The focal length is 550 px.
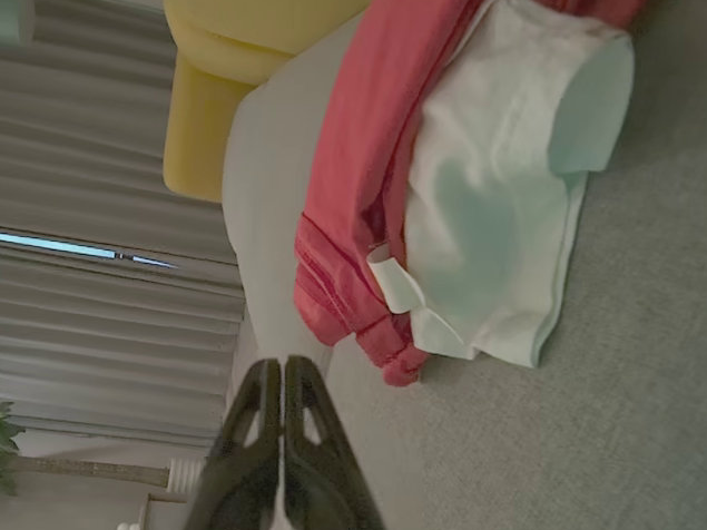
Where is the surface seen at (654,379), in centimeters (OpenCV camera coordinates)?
(7.8, 3.0, 15.1)

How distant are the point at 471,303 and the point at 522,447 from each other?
5.2 centimetres

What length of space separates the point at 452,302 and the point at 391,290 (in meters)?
0.026

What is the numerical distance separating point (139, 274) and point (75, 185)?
697 mm

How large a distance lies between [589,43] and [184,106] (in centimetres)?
270.1

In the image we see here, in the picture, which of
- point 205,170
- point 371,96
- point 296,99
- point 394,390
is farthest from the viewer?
point 205,170

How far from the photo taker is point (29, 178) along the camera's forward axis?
3.324m

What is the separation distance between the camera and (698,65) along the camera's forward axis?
0.537ft

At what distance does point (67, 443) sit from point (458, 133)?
4.401 meters

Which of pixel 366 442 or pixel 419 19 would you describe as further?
pixel 366 442

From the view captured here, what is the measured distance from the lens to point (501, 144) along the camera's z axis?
0.559 feet

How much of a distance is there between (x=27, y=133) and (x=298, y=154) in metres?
3.221

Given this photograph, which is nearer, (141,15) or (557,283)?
(557,283)

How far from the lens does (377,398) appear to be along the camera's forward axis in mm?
302

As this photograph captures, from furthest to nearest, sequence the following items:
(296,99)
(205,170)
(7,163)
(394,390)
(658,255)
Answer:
1. (7,163)
2. (205,170)
3. (296,99)
4. (394,390)
5. (658,255)

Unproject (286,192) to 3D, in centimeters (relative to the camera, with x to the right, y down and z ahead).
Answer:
(-9.6, -10.3, 79.4)

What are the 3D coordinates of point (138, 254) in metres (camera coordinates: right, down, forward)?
(-1.443, -0.078, 3.585)

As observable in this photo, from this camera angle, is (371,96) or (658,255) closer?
(658,255)

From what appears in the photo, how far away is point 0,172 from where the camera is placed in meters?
3.278

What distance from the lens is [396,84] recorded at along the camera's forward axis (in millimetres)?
202

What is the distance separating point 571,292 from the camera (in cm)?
18.5

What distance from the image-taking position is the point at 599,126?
0.159 metres

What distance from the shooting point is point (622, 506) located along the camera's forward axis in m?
0.149
